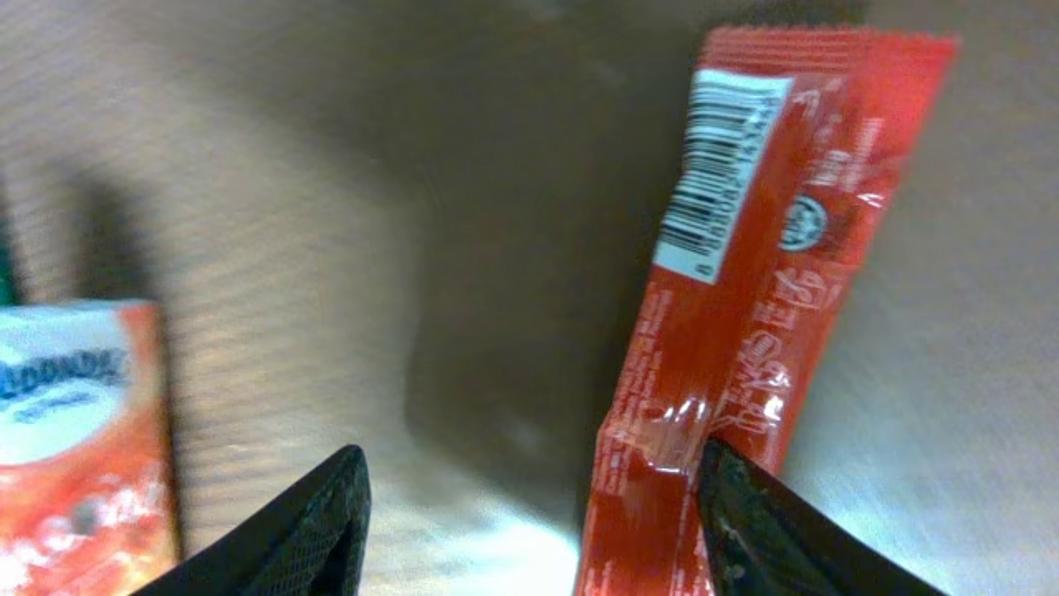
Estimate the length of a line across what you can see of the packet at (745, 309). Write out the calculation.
True size: about 3.0 cm
Opposite edges: (652, 270), (823, 342)
Apparent size = sqrt((823 - 652)^2 + (342 - 270)^2) = 186 px
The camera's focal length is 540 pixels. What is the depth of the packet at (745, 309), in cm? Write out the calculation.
Distance = focal length * true size / apparent size = 540 * 3.0 / 186 = 8.7 cm
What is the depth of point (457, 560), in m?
0.12
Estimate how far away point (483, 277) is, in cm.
10.7
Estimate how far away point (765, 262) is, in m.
0.09
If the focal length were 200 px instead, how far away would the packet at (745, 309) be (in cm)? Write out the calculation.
Distance = focal length * true size / apparent size = 200 * 3.0 / 186 = 3.2 cm
